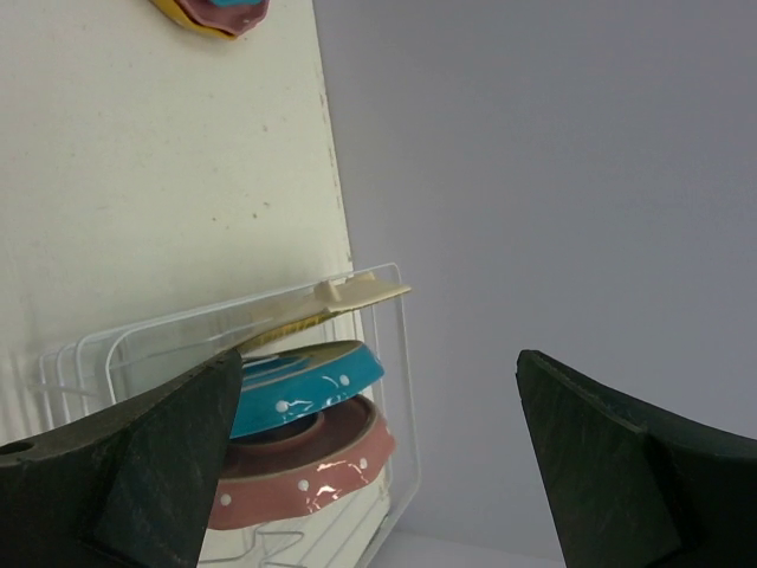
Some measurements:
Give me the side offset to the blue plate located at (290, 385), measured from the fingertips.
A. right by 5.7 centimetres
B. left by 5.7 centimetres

B.

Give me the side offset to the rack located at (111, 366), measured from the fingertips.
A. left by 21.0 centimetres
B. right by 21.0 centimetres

A.

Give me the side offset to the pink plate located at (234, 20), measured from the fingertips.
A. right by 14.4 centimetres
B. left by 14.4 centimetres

B.

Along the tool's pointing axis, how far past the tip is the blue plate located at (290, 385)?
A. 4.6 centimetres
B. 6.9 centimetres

B.

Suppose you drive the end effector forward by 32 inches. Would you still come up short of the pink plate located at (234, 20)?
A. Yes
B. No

B.

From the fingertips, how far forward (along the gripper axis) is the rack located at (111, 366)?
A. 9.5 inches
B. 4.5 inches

B.

